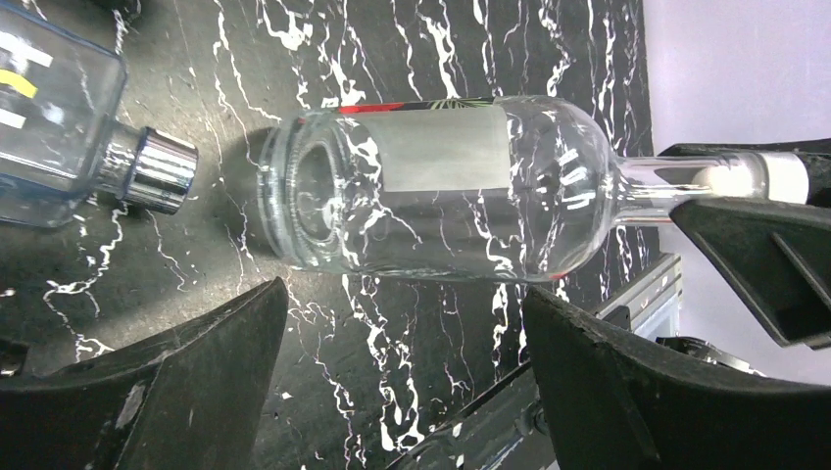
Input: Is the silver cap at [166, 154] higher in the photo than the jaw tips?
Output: Yes.
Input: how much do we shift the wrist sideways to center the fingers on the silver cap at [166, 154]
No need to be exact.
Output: Maybe 10 cm to the left.
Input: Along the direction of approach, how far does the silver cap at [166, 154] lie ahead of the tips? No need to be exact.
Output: The silver cap at [166, 154] is 6 cm ahead.
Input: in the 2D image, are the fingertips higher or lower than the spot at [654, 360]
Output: In the 2D image, the fingertips appear higher than the spot at [654, 360].
